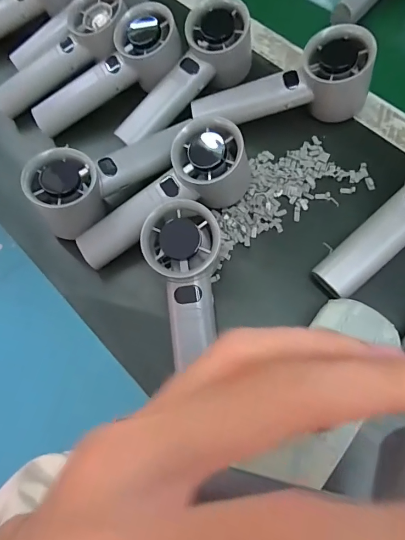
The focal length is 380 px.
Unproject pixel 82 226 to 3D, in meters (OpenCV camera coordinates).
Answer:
(-0.104, -0.037, 0.334)

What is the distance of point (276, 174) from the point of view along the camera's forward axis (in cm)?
34.5

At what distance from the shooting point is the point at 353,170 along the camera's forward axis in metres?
0.34

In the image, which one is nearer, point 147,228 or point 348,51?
point 147,228

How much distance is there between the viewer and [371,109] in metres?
0.36

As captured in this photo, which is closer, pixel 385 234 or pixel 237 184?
pixel 385 234

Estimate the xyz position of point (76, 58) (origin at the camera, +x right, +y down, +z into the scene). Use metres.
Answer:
(-0.124, -0.207, 0.378)

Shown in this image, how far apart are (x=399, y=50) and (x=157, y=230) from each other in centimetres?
101.6

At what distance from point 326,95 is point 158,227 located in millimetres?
194

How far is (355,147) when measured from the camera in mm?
351

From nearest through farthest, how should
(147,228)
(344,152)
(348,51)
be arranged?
(147,228)
(348,51)
(344,152)

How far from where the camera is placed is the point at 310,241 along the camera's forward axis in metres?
0.33

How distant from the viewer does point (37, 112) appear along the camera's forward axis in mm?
371

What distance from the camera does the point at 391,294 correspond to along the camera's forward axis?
0.32 meters

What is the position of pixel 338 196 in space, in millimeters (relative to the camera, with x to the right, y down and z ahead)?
(119, -64, 334)

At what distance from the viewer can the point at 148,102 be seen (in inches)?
14.05

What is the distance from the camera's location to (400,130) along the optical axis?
1.165 feet

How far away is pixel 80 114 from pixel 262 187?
192mm

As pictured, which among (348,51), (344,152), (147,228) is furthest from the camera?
(344,152)

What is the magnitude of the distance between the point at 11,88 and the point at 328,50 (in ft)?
0.99

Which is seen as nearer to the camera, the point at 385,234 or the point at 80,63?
the point at 385,234

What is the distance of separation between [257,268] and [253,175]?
0.08 m

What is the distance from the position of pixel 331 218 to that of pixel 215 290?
0.385 feet
